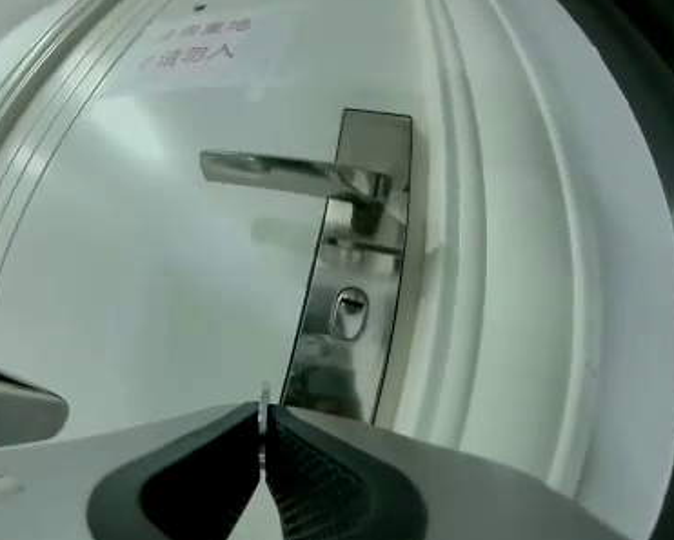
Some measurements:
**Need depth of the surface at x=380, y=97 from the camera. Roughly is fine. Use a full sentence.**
Along the camera's viewing axis, the surface at x=380, y=97 is 28 centimetres out.

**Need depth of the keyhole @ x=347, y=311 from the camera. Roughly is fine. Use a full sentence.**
Along the camera's viewing axis, the keyhole @ x=347, y=311 is 20 centimetres out.

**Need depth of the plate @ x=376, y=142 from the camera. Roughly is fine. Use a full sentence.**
Along the camera's viewing axis, the plate @ x=376, y=142 is 25 centimetres out.

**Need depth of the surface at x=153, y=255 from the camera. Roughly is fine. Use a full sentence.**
Along the camera's viewing axis, the surface at x=153, y=255 is 22 centimetres out.

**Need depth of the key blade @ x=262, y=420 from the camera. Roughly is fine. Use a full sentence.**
Along the camera's viewing axis, the key blade @ x=262, y=420 is 9 centimetres out.

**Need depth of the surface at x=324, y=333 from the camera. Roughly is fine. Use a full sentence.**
Along the camera's viewing axis, the surface at x=324, y=333 is 19 centimetres out.

